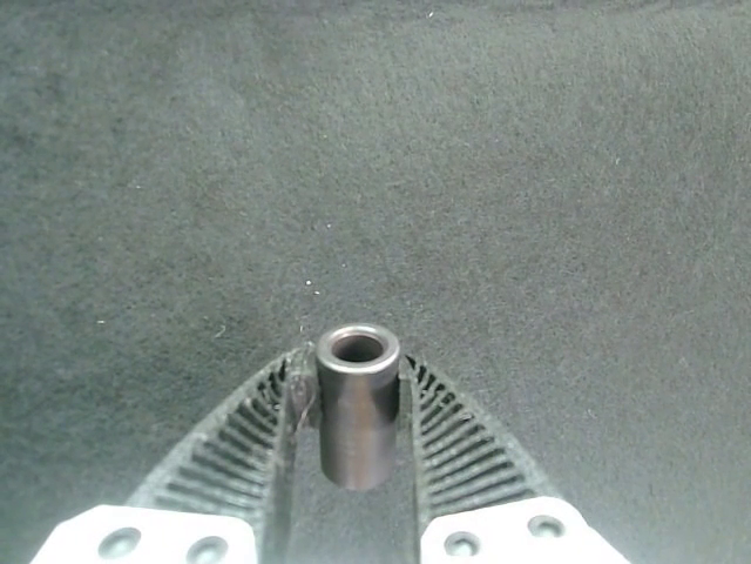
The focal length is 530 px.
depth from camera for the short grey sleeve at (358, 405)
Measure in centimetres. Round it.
12 centimetres
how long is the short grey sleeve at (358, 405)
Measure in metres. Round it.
0.04 metres
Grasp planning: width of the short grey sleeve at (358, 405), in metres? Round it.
0.02 metres
